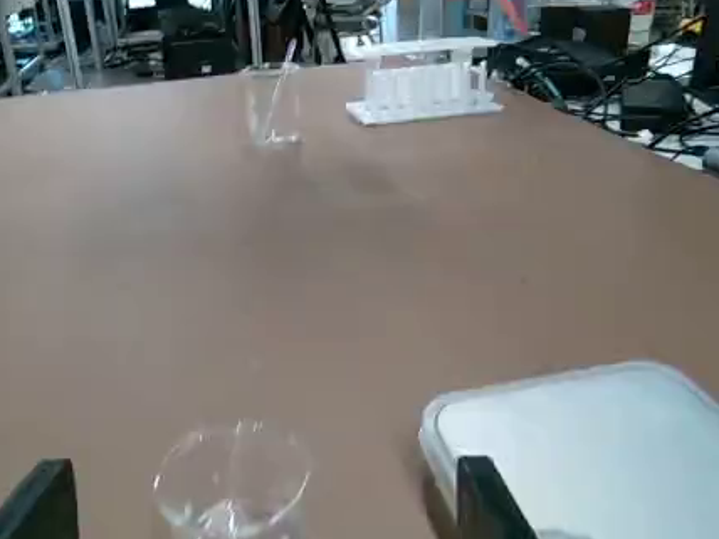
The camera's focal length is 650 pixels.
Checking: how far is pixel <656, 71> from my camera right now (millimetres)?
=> 1081 millimetres
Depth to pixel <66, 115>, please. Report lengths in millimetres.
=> 1053 millimetres
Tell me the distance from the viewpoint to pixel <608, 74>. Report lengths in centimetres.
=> 101.8 centimetres
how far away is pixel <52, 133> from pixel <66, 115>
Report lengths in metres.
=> 0.114 metres
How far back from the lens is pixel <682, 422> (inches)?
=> 12.8 inches
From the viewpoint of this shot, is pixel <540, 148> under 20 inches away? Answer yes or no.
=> No
